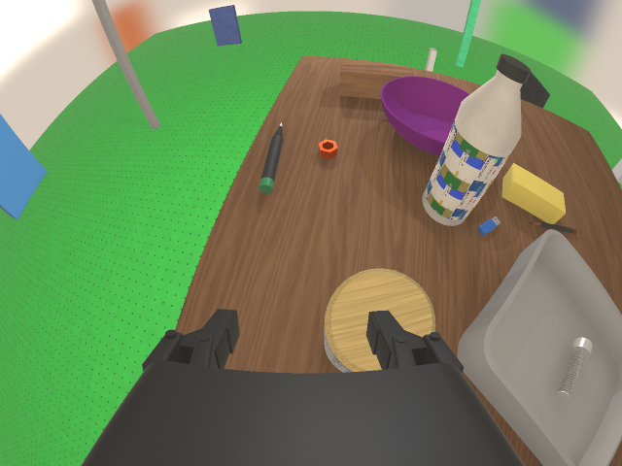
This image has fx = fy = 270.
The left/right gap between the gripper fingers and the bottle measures 16.0 centimeters to the right.
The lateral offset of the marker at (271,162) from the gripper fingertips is 4.4 centimeters to the left.
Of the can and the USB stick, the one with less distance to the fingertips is the can.
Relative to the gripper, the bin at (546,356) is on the right.
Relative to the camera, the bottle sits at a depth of 20.3 centimeters.
